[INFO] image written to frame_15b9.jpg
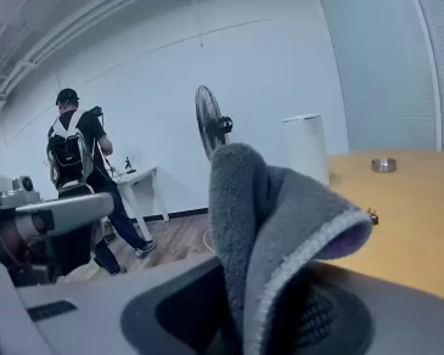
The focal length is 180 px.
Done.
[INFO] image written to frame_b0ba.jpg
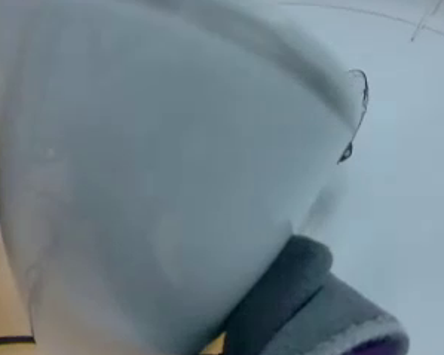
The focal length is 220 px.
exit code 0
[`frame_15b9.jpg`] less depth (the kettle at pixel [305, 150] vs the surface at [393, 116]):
The kettle at pixel [305, 150].
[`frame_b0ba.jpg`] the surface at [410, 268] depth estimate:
91 cm.
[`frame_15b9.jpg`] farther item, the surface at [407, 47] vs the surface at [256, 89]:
The surface at [256, 89].
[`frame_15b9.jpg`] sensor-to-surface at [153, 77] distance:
205 cm.
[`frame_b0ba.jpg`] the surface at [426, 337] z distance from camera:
69 cm.
